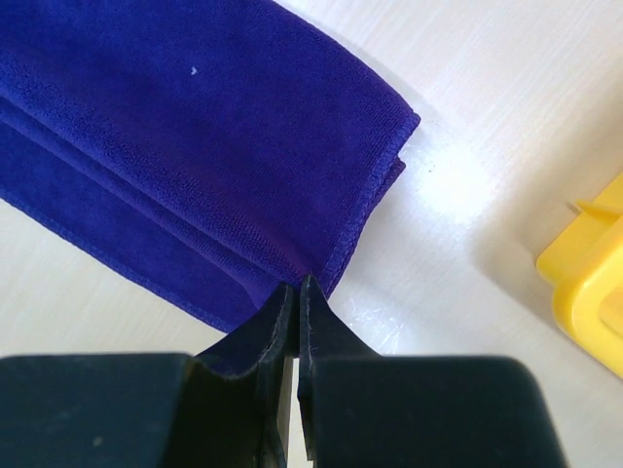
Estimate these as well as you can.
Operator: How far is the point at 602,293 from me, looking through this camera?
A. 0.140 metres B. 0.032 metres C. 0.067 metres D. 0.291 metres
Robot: A
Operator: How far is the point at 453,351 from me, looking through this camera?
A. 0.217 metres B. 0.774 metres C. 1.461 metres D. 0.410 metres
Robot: A
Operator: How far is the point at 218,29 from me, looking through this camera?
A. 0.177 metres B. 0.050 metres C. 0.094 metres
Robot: A
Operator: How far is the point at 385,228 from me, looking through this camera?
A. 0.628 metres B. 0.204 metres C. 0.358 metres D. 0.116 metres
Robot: B
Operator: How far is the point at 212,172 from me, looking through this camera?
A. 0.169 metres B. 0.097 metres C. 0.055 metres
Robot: A
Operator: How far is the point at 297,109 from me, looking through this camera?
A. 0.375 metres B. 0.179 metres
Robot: B
